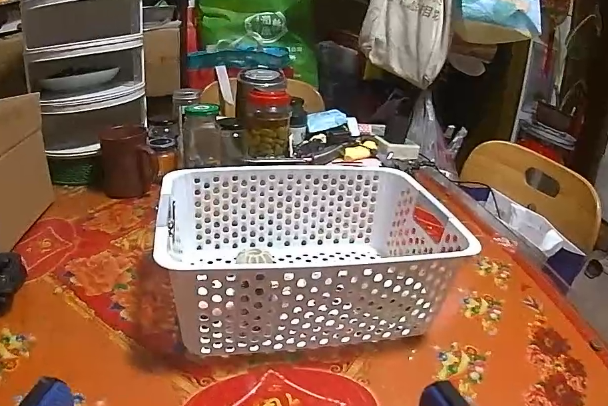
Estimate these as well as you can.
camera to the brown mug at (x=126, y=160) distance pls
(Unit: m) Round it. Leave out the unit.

0.65

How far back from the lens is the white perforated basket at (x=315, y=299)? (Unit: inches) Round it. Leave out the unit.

14

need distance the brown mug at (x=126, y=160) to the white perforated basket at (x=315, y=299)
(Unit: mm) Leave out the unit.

451

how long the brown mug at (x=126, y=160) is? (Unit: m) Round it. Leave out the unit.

0.13

